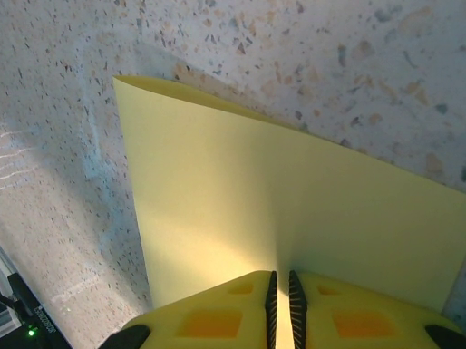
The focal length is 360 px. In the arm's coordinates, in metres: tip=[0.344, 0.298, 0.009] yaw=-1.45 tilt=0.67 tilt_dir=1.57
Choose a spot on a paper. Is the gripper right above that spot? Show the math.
Paper: at (241, 193)
Spot straight below the gripper: (285, 287)
Error right in the picture ≈ -0.013 m
Error up in the picture ≈ 0.024 m
Picture right, in the arm's axes = (cos(yaw), sin(yaw)) = (cos(-1.45), sin(-1.45)) = (0.121, -0.993)
Picture up, in the arm's axes = (-sin(yaw), cos(yaw)) = (0.993, 0.121)
Move = error right × picture right + error up × picture up = -0.013 × (0.121, -0.993) + 0.024 × (0.993, 0.121) = (0.022, 0.016) m
New position = tip + move = (0.344, 0.298) + (0.022, 0.016) = (0.366, 0.314) m
Distance to move = √(0.022² + 0.016²) = 0.027 m
Lined up (within 0.02 m)? 0.027 ≥ 0.02, so no
